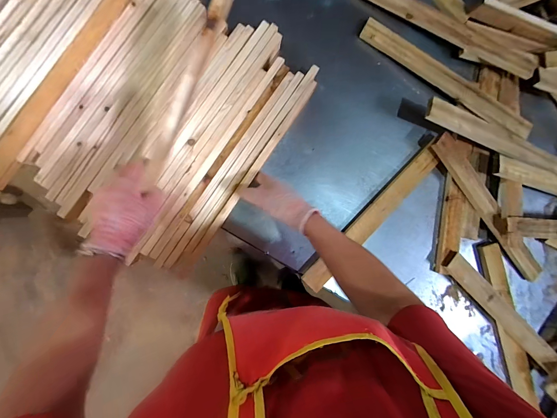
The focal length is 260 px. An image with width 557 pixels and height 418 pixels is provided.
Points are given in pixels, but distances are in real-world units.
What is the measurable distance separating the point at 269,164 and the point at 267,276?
34.00 inches

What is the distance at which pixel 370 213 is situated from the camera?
0.649 m

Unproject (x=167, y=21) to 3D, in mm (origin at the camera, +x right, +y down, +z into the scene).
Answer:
(-232, -392, 545)

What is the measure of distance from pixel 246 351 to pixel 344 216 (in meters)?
0.447

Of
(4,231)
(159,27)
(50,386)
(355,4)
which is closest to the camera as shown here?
(50,386)

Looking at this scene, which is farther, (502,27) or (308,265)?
(502,27)

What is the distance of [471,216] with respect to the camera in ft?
2.280

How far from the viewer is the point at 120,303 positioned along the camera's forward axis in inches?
49.86

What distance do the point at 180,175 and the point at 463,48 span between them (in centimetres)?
79.0

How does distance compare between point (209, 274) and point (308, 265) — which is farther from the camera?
point (209, 274)

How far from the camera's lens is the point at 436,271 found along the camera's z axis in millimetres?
686

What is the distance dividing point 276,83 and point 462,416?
23.50 inches

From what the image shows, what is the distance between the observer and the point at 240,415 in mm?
207

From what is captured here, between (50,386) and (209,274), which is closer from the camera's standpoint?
(50,386)

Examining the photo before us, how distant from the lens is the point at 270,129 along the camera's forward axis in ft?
1.881

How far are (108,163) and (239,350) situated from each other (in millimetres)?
459

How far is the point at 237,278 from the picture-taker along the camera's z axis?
4.269 feet

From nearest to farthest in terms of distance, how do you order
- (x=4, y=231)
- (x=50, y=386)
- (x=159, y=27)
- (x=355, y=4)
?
(x=50, y=386) → (x=159, y=27) → (x=355, y=4) → (x=4, y=231)

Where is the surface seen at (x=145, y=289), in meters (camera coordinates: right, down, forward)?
(-0.656, 0.398, 1.284)

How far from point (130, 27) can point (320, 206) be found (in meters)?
0.559

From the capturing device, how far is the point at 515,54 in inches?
27.95

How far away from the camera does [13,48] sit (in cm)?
45.9

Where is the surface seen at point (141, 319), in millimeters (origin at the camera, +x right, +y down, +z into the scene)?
(-676, 543, 1281)
